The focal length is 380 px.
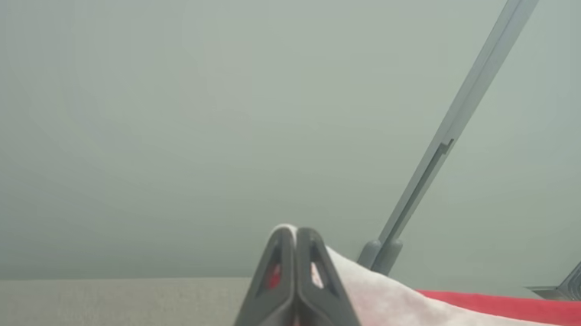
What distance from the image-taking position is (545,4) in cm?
67.2

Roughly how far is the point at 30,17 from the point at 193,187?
0.971 feet

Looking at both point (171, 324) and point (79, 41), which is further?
point (79, 41)

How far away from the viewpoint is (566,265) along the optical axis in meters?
1.25

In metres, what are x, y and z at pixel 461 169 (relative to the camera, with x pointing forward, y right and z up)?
(0.810, 0.367, -0.016)

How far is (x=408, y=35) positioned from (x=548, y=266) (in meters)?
1.06

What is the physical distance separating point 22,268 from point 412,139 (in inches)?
26.65

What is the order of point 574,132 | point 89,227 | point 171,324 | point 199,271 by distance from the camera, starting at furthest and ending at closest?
point 574,132, point 199,271, point 89,227, point 171,324

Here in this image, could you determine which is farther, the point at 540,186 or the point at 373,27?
the point at 540,186

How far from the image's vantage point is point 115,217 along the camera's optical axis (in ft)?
1.88

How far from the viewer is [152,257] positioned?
0.63 meters

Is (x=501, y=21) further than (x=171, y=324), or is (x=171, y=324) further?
(x=501, y=21)

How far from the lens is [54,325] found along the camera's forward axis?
0.28 meters

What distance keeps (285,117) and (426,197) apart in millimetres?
402

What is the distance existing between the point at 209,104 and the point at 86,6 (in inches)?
7.19

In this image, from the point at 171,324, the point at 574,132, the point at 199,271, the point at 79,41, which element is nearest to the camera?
the point at 171,324

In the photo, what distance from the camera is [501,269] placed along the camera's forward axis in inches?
43.57

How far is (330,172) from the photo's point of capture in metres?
0.68

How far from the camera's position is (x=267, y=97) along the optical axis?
1.842ft

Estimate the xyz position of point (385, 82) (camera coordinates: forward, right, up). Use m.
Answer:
(0.627, 0.155, 0.132)

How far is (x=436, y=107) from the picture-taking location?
27.38 inches

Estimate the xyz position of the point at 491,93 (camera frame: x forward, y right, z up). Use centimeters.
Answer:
(73.0, 38.6, 13.4)
